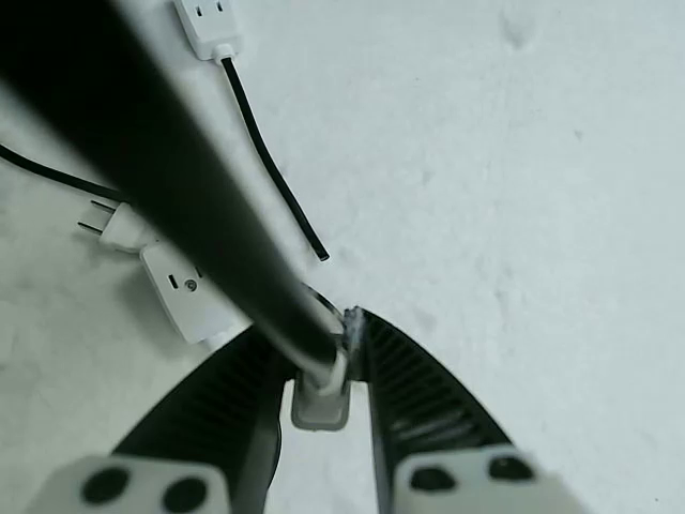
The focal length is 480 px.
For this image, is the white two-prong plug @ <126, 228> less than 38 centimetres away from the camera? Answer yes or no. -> Yes.
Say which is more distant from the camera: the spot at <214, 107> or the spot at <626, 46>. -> The spot at <626, 46>.
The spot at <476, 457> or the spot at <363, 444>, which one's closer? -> The spot at <476, 457>.
